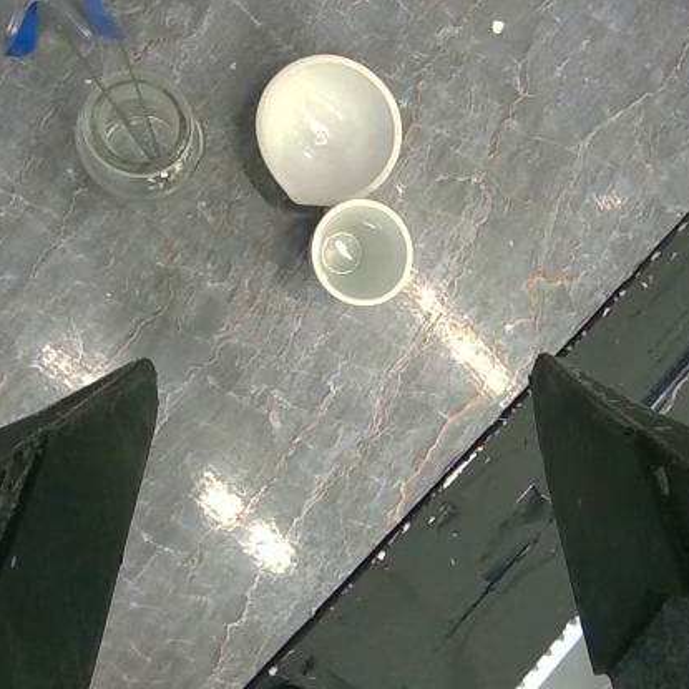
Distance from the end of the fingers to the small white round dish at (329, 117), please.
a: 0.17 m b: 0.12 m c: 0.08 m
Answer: a
